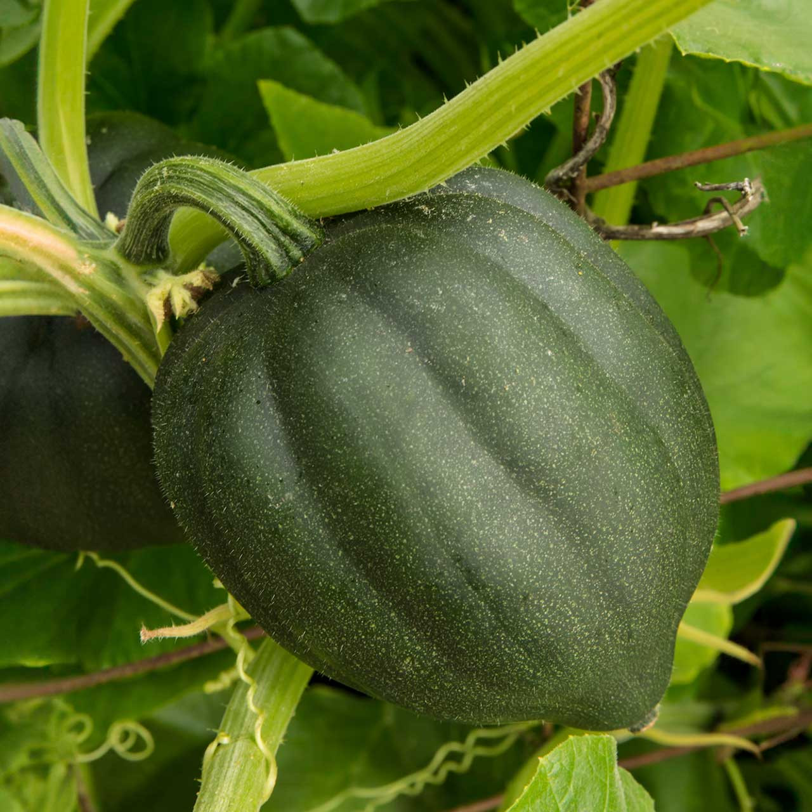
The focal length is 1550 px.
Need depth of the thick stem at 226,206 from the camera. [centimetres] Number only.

34.7

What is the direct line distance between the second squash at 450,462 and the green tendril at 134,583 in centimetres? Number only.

14.4

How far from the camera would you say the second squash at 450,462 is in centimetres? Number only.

33.3

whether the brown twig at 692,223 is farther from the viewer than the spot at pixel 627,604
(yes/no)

yes

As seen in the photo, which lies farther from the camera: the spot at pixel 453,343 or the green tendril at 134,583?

green tendril at 134,583

